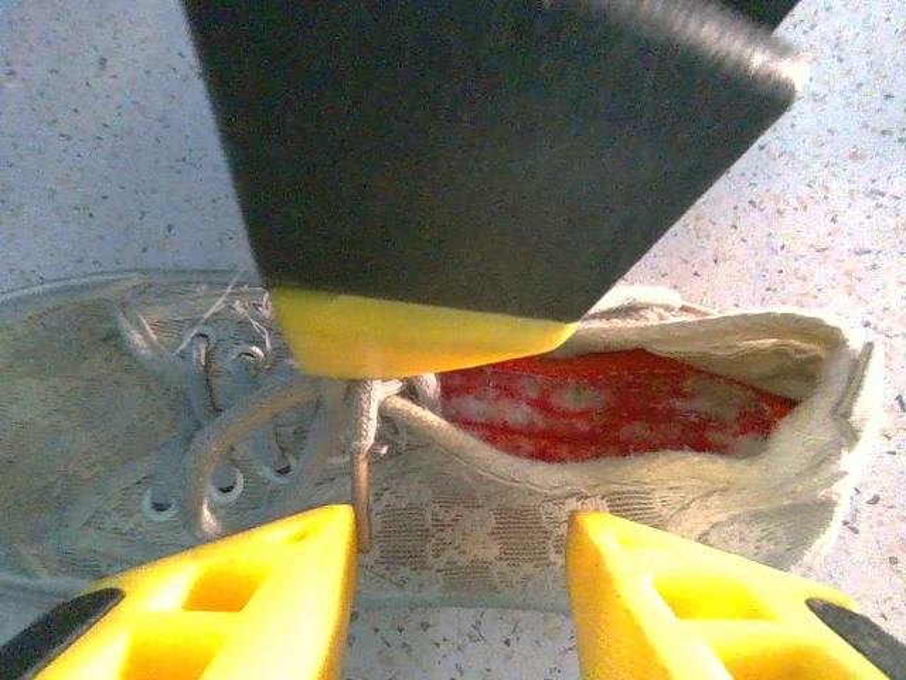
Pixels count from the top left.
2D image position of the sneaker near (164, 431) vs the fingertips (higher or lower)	higher
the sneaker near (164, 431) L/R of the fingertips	left
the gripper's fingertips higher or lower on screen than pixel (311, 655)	higher
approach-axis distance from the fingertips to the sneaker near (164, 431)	4.9 centimeters
